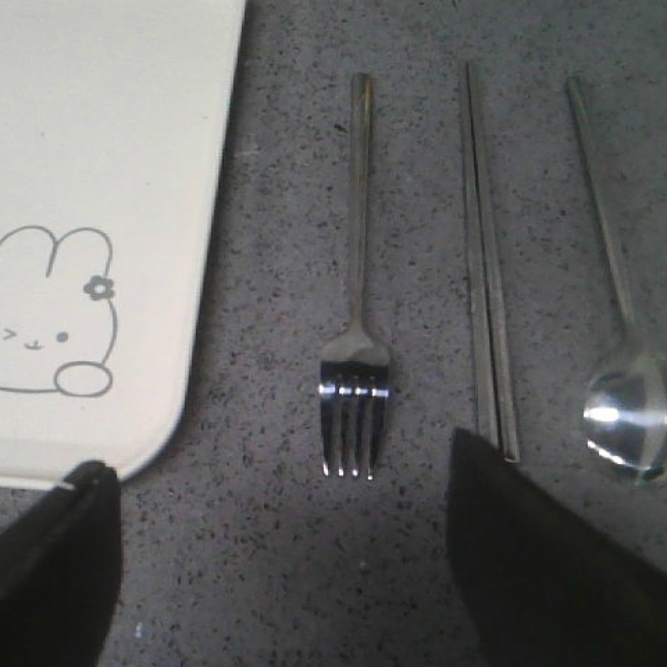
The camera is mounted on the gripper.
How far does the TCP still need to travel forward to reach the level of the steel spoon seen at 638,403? 0.117 m from the fingertips.
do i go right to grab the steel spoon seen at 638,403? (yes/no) Yes
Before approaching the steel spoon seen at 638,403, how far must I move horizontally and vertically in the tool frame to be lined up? Go 0.122 m right and 0.041 m down.
